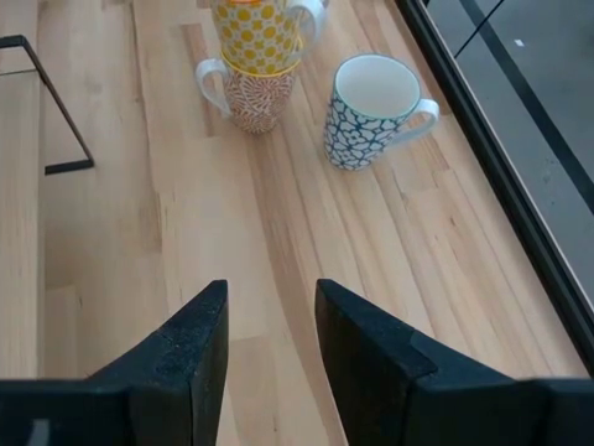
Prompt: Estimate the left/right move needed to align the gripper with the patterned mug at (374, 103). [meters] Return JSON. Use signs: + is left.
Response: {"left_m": -0.13}

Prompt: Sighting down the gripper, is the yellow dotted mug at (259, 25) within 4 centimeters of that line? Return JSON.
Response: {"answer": false}

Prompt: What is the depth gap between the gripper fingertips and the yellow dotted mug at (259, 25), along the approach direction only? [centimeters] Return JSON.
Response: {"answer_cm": 29}

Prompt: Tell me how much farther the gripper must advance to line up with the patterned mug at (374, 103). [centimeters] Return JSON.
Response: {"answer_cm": 34}

